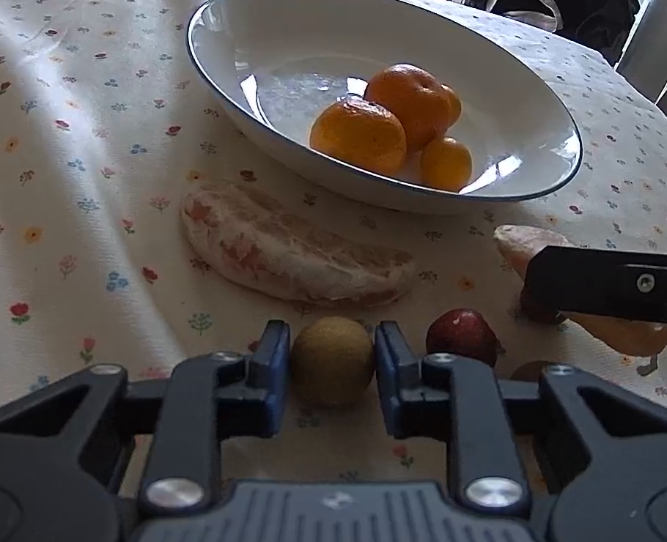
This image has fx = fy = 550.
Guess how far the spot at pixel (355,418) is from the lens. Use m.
About 0.164 metres.
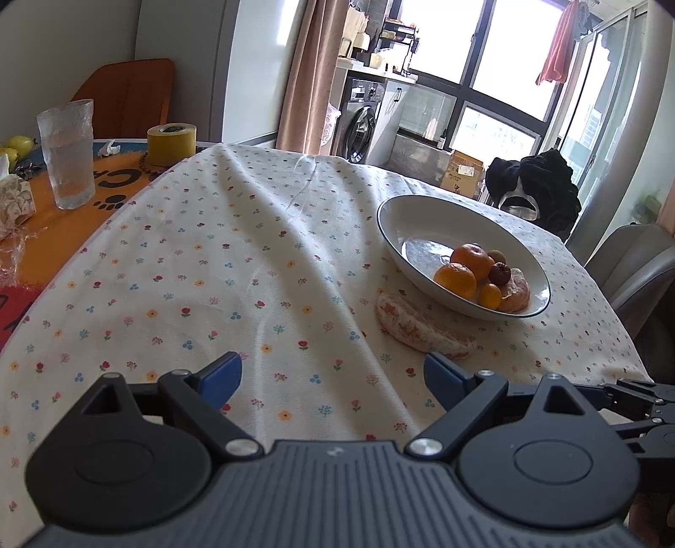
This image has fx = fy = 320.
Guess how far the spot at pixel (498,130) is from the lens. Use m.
About 2.270 metres.
